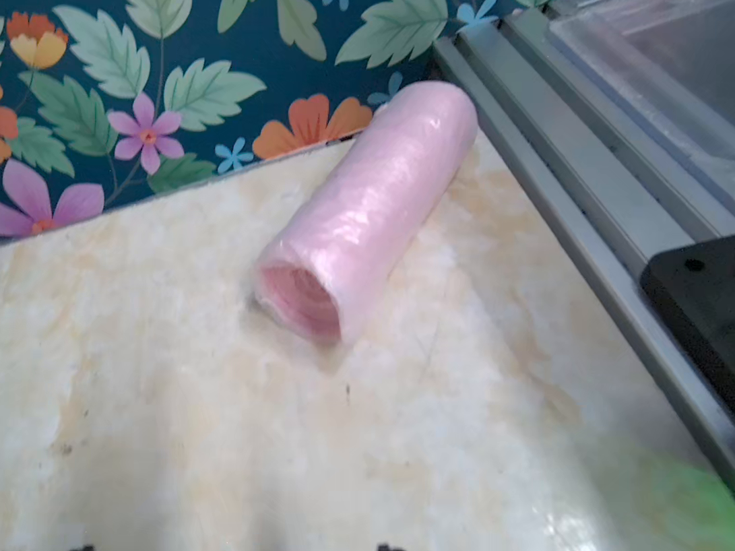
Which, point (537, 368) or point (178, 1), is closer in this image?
point (537, 368)

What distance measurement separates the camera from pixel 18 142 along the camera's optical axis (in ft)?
1.054

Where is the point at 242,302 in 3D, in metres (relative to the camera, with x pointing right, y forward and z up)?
(-0.071, 0.247, -0.014)

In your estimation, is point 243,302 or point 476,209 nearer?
point 243,302

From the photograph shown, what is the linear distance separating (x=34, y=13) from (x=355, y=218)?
26.9 centimetres

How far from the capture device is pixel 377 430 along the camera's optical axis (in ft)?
0.658

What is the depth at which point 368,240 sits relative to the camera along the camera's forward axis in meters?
0.213

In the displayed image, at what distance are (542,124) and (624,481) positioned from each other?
0.200 metres

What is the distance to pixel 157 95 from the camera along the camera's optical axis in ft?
1.107

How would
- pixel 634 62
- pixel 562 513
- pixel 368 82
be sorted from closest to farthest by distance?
pixel 562 513, pixel 634 62, pixel 368 82

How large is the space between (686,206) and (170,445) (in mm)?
265

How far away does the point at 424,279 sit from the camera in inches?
9.98

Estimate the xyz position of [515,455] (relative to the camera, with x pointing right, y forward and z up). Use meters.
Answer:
(0.055, 0.195, -0.067)

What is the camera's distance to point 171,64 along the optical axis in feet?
1.072

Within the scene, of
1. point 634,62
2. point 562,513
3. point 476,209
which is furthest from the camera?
point 634,62

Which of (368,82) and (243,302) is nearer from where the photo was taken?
(243,302)

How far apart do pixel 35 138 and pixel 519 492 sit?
0.399 m

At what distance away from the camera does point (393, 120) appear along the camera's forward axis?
0.844 ft

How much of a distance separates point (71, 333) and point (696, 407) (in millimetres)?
295

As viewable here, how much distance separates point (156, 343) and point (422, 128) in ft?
0.578

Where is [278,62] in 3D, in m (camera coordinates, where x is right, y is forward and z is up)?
(-0.071, 0.353, 0.151)

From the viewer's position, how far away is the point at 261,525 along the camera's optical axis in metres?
0.174

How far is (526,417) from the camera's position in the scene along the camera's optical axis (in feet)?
0.673
